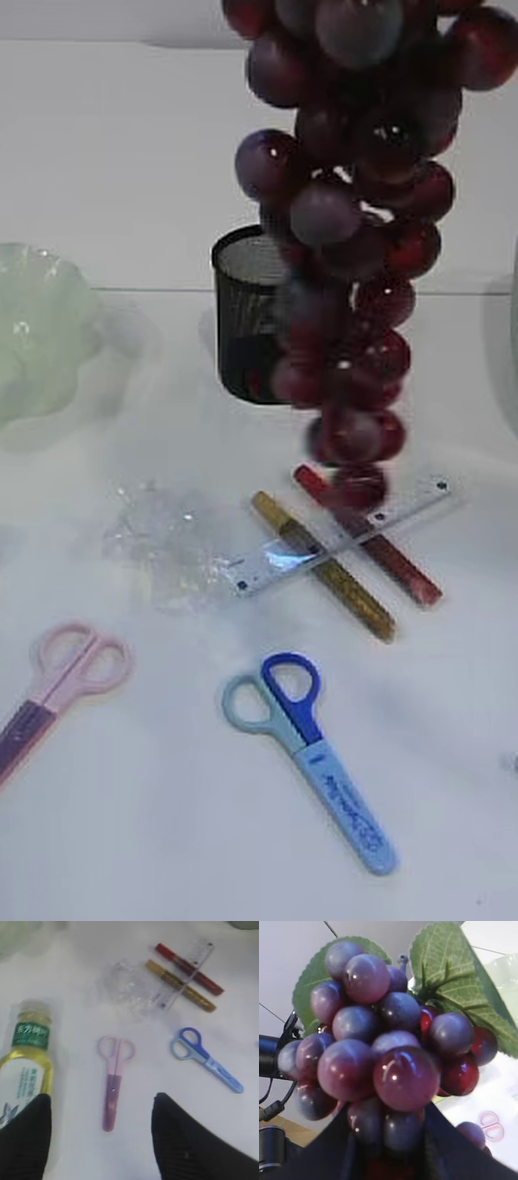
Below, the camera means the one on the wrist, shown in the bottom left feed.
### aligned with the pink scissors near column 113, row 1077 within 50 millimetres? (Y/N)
N

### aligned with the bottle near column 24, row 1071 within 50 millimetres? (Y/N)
N

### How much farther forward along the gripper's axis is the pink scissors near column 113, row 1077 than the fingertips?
20.6 centimetres

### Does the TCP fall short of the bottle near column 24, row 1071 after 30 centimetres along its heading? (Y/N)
N

